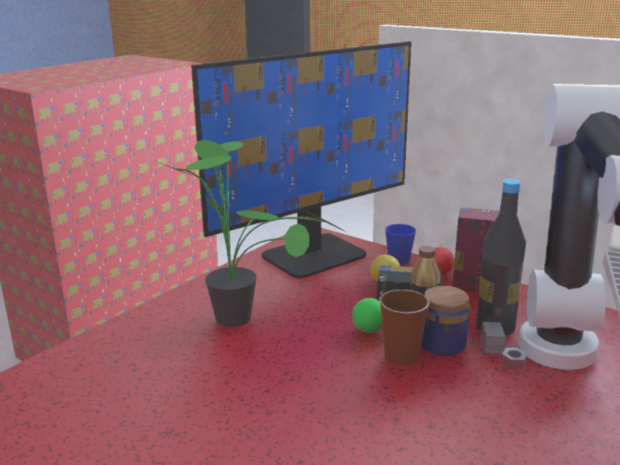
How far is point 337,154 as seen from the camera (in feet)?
5.224

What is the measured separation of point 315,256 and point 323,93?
0.387 m

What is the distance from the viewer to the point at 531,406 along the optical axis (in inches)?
43.43

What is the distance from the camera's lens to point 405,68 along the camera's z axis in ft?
5.375

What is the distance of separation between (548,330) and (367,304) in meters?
0.329

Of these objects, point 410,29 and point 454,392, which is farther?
point 410,29

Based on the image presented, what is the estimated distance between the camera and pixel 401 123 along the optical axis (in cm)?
168.7

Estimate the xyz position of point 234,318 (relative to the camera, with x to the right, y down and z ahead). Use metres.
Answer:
(-0.149, 0.170, 1.331)

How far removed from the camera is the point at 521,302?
1.431m

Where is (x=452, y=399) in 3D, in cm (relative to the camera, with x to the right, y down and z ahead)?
(23.7, 27.8, 112.0)

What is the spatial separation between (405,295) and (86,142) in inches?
57.79

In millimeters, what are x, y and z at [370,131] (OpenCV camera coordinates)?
(146, -245, 1633)

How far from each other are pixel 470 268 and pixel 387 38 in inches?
31.49

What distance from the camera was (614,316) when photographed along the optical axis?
4.497ft

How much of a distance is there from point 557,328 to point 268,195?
0.667 meters

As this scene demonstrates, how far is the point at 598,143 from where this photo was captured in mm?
1066

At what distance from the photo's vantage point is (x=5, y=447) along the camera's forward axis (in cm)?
101.6

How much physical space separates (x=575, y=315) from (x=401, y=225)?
1.778 ft

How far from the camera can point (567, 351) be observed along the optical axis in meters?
1.191
